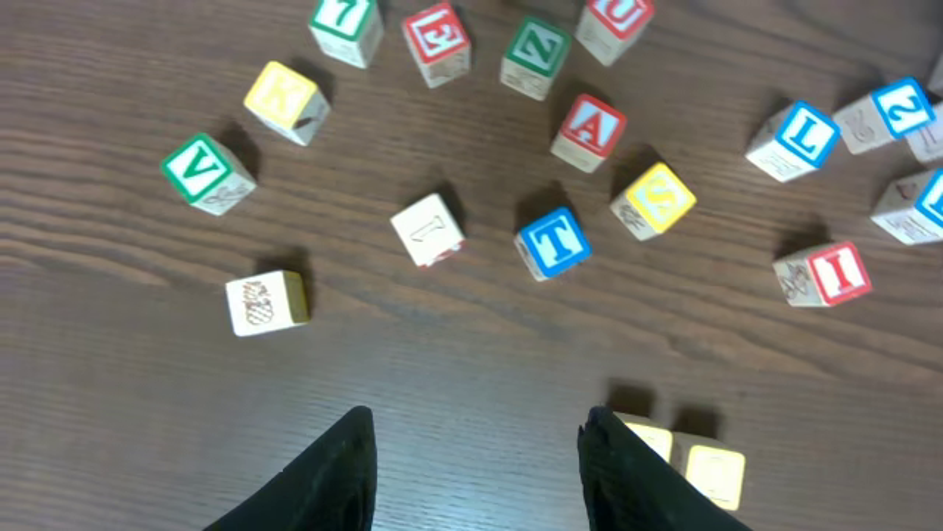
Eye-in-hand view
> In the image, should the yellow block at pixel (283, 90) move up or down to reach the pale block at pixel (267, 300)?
down
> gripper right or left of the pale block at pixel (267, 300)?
right
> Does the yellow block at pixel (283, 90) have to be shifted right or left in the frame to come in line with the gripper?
right
